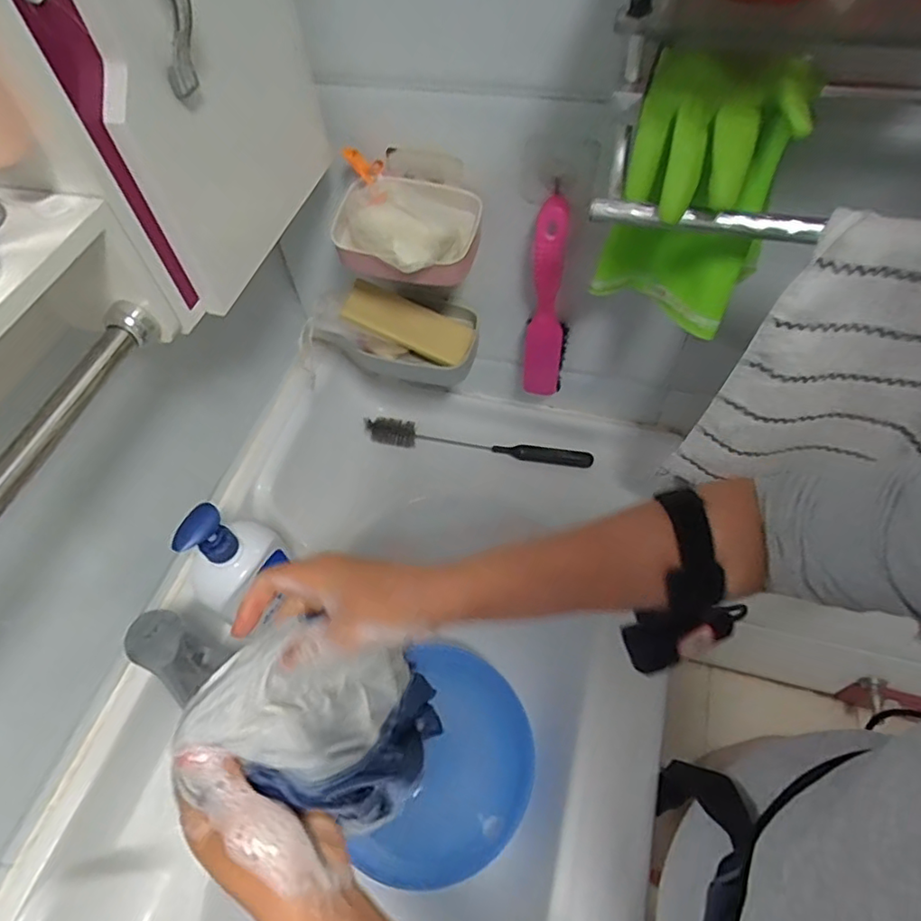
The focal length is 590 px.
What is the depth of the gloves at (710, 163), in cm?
42.7
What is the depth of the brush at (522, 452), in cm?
75.9
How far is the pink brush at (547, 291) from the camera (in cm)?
61.0
